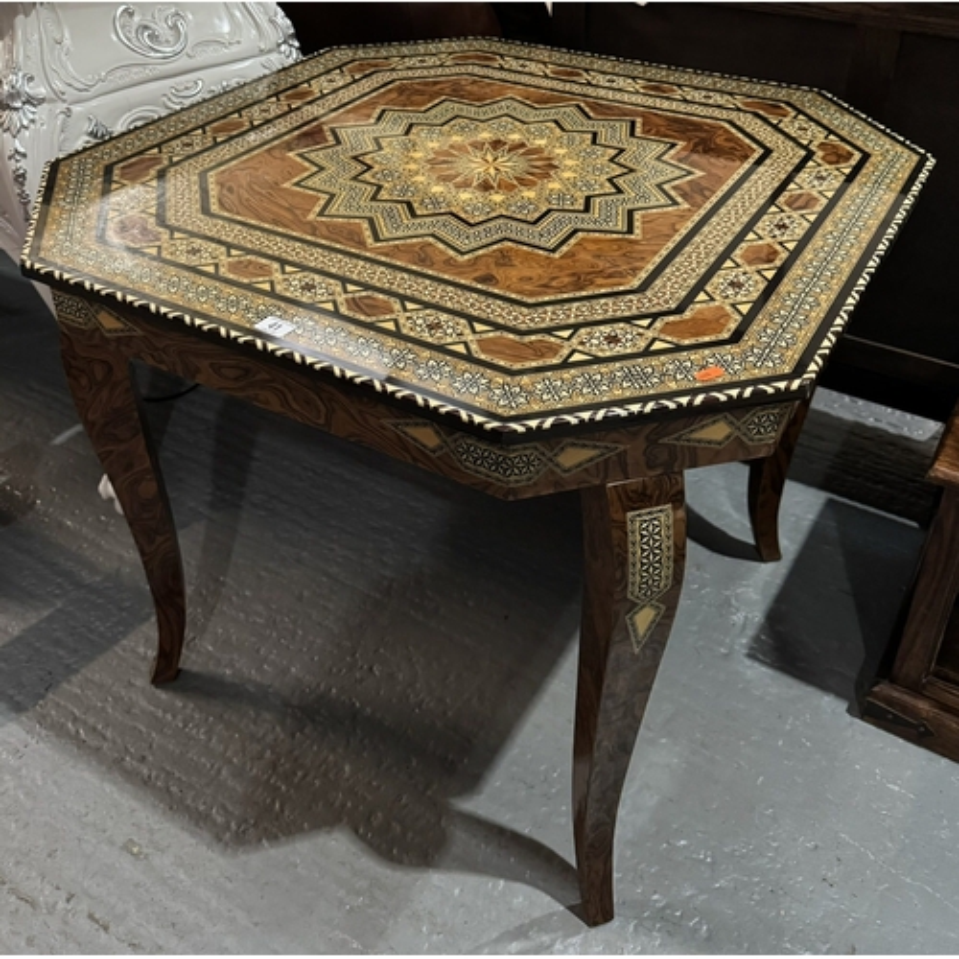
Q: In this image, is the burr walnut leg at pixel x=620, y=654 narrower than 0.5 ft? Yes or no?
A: yes
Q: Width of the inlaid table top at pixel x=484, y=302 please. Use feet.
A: 2.8 ft
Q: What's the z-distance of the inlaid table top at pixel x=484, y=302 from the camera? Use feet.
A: 4.9 ft
